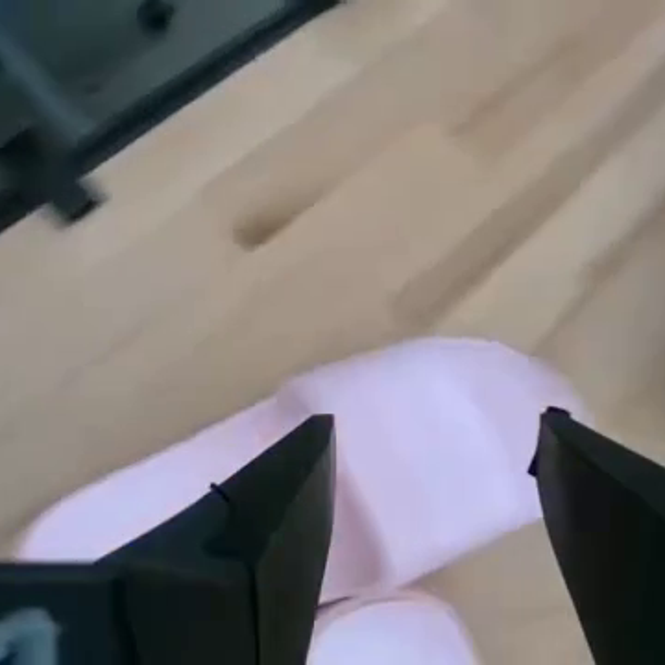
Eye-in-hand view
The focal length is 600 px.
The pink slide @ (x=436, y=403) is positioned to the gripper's right.
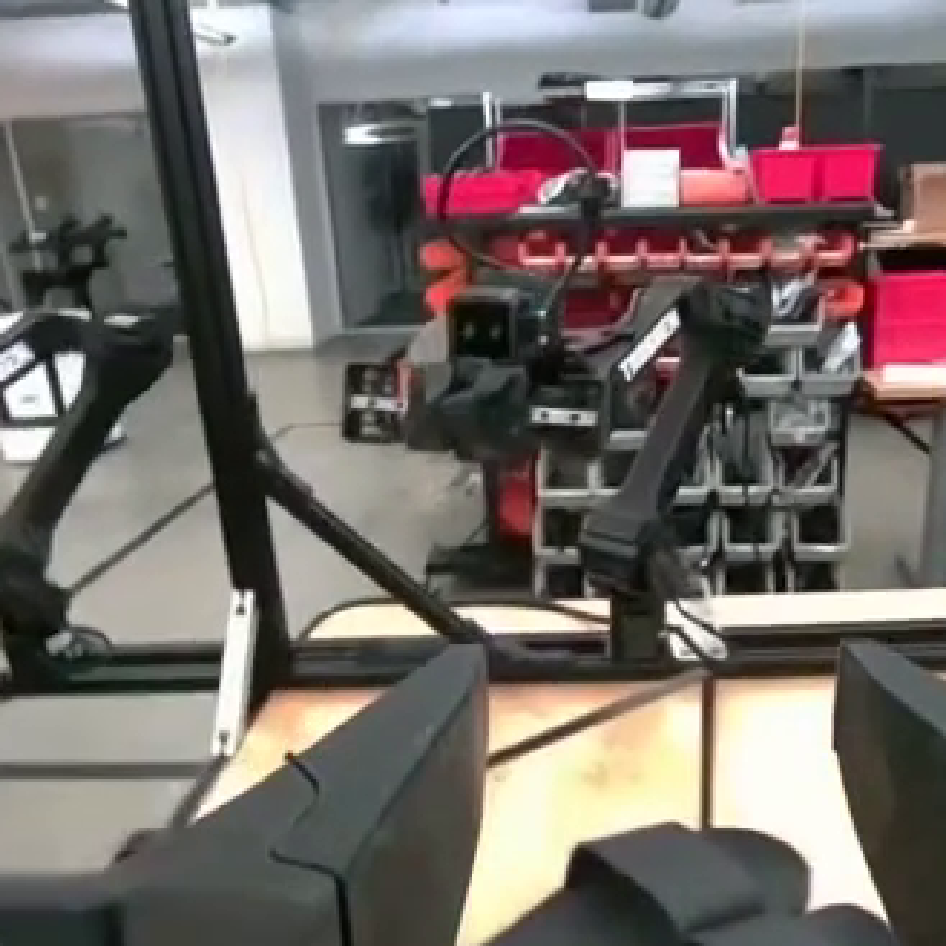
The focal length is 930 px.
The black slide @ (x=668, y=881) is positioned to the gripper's right.
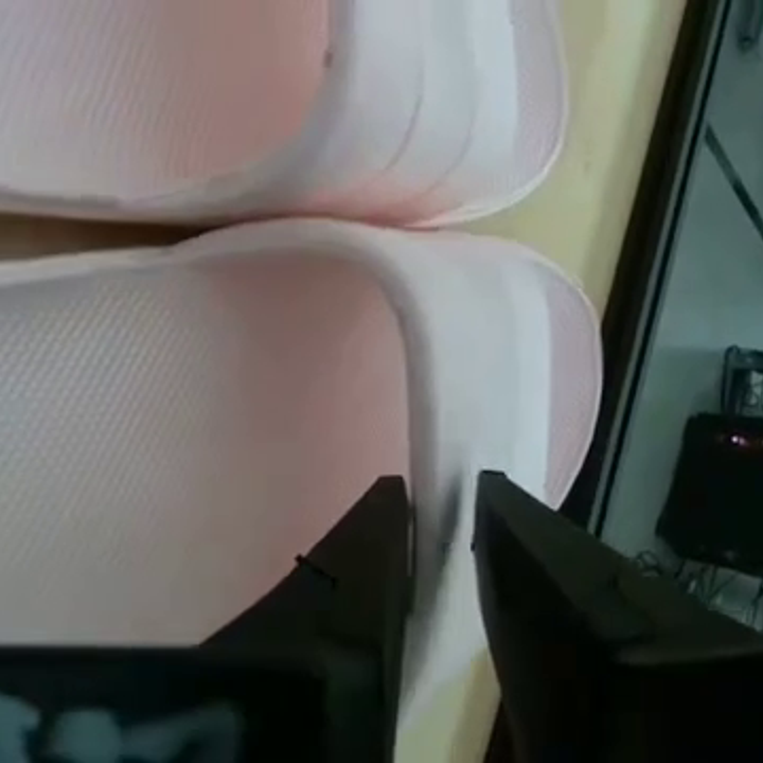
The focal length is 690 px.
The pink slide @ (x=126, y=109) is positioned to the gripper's left.
